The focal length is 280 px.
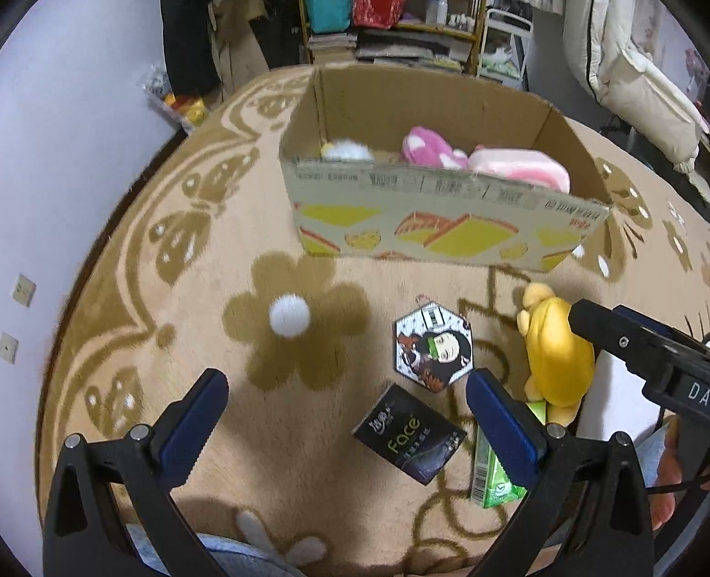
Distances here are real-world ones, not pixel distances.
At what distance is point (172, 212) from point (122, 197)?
93.3 centimetres

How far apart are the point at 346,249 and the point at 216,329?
5.03 inches

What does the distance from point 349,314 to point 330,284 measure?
0.099 ft

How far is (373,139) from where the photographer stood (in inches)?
10.91

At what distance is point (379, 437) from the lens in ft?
0.542

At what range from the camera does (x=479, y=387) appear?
9.5 cm

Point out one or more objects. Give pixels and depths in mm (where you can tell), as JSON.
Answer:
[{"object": "hexagonal character badge", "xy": [431, 350], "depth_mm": 204}, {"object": "white fluffy toy", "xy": [346, 150], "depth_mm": 228}, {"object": "box", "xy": [443, 229], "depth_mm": 195}, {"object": "pink roll plush", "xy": [520, 166], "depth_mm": 156}, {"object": "white wall", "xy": [54, 127]}]

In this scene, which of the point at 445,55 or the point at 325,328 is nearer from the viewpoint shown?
the point at 325,328

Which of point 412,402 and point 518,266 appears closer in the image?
point 412,402

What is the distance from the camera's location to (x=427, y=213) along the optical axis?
17.9 centimetres

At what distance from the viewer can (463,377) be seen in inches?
7.81

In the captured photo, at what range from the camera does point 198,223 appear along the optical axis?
272mm

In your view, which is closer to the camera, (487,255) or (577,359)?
(577,359)

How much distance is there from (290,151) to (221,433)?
0.206 m

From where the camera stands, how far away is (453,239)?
205 millimetres

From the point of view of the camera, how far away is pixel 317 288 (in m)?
0.230

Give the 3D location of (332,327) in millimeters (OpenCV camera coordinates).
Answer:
(-17, 30, 215)

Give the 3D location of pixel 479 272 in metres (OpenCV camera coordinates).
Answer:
(0.112, -0.014, 0.238)
